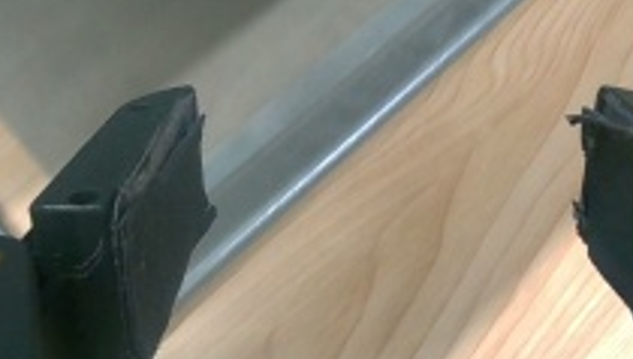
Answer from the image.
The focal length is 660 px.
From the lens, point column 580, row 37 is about 29 centimeters away.
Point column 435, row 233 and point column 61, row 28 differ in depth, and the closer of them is point column 435, row 233.
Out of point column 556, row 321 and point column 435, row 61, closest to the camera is point column 556, row 321.
